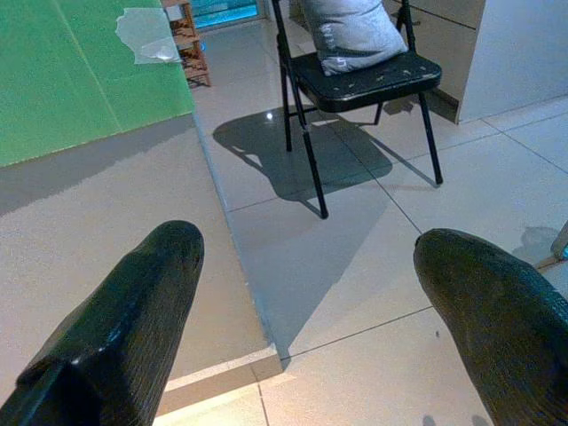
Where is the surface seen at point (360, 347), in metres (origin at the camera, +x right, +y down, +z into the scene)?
(0.163, 0.293, 0.796)

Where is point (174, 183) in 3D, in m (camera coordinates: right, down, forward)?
(-0.124, -0.034, 0.404)

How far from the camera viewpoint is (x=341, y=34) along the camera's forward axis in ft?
3.021

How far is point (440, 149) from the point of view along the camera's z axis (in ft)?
4.016

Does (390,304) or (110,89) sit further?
(390,304)

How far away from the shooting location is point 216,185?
0.432 metres

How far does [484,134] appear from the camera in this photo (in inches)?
49.22

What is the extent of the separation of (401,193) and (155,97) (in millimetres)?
896

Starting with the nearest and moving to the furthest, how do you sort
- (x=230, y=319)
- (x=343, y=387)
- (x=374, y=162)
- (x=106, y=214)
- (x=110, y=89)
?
(x=110, y=89) < (x=106, y=214) < (x=230, y=319) < (x=343, y=387) < (x=374, y=162)

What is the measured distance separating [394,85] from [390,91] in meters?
0.019

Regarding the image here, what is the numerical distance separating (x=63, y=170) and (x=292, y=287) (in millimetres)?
655

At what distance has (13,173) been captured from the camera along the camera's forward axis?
0.340m

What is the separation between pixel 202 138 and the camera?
392 mm

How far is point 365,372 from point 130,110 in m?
0.673

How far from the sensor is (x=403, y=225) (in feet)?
3.303

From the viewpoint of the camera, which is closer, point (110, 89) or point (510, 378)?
point (510, 378)

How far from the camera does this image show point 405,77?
91.2cm

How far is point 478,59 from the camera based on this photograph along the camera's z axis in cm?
116.9

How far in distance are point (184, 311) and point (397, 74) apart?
968mm

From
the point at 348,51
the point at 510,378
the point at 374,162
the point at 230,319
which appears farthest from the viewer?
the point at 374,162

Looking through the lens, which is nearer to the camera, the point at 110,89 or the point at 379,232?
the point at 110,89

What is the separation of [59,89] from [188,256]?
29.1cm

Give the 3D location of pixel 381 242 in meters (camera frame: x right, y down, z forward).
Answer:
(0.255, 0.077, 0.978)
